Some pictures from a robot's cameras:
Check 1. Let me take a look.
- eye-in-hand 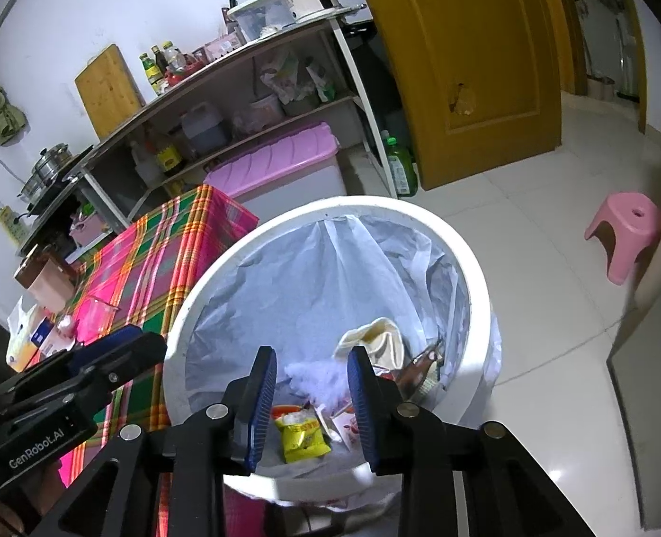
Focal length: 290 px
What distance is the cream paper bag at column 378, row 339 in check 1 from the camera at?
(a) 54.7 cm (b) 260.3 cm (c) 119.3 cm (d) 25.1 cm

d

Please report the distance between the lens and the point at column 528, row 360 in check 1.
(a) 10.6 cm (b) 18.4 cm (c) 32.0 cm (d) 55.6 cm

d

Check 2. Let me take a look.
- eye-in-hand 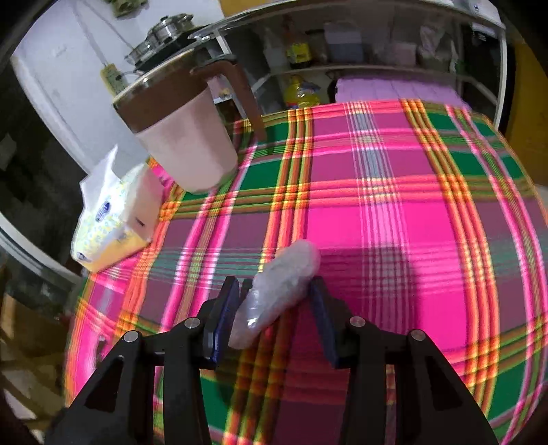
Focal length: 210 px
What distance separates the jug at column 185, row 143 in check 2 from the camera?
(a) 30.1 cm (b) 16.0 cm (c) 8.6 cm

b

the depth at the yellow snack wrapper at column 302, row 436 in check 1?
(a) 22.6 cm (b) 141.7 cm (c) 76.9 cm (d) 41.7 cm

a

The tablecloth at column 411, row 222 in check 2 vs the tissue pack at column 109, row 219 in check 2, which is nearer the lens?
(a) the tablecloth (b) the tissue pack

a

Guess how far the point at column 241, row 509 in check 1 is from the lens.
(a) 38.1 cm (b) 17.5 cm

b

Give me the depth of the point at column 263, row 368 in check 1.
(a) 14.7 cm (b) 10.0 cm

b

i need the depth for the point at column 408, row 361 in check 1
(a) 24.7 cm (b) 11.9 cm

a

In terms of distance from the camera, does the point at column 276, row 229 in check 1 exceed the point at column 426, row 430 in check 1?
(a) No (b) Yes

b

